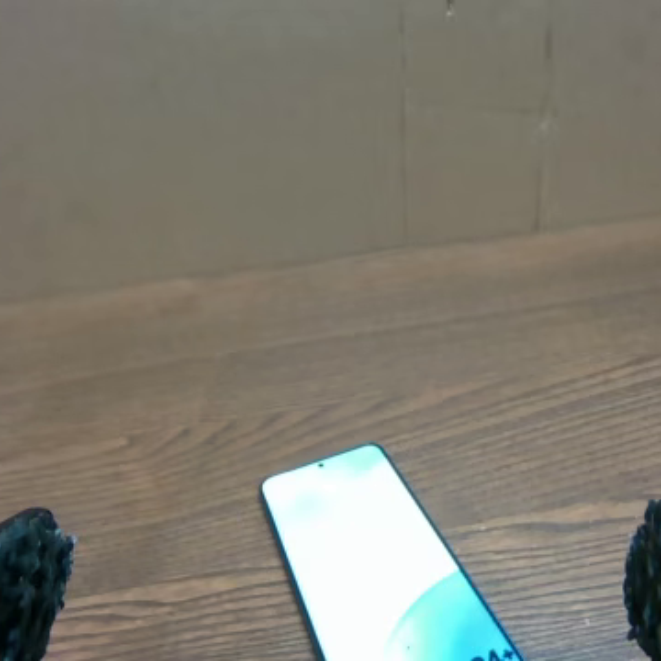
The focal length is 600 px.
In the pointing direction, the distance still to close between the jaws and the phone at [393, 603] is 11.4 centimetres.
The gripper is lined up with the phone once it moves 1.7 centimetres to the right and 15.3 centimetres down.
